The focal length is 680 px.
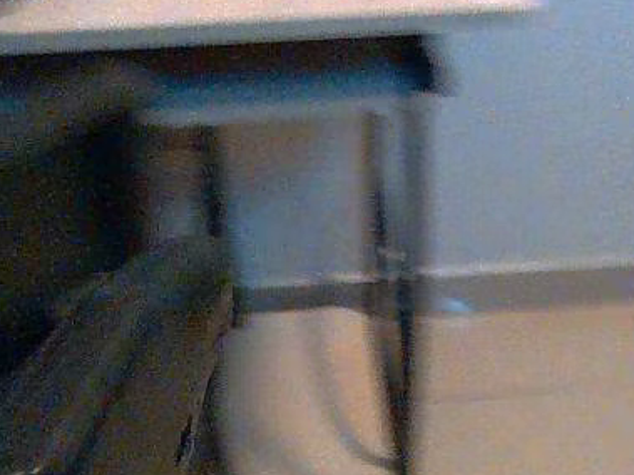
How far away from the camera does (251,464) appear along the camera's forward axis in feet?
3.007

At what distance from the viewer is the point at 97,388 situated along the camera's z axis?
67 millimetres

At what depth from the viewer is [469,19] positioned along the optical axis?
16.77 inches

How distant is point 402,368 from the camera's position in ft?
2.554

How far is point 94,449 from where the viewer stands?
64 mm

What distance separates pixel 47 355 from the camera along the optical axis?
70mm

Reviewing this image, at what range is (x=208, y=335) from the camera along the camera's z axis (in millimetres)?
92

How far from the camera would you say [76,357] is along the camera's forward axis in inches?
2.73

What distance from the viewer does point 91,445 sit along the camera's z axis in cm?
6.3
